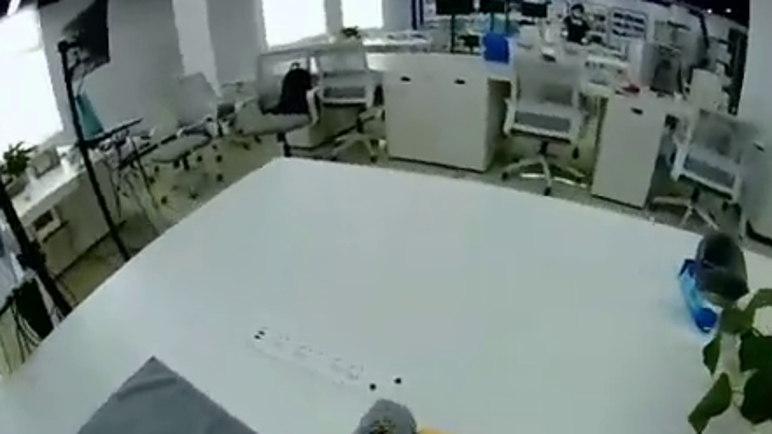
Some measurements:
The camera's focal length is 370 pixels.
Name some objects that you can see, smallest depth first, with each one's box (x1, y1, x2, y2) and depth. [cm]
- blue plastic object: [677, 259, 719, 332], 45.6 cm
- white power strip: [250, 327, 403, 397], 52.2 cm
- white cabinet: [592, 94, 679, 208], 186.8 cm
- white office chair: [501, 58, 585, 194], 206.7 cm
- white cabinet: [383, 52, 504, 172], 241.9 cm
- white office chair: [315, 42, 382, 163], 251.3 cm
- blue plastic object: [481, 32, 509, 65], 265.5 cm

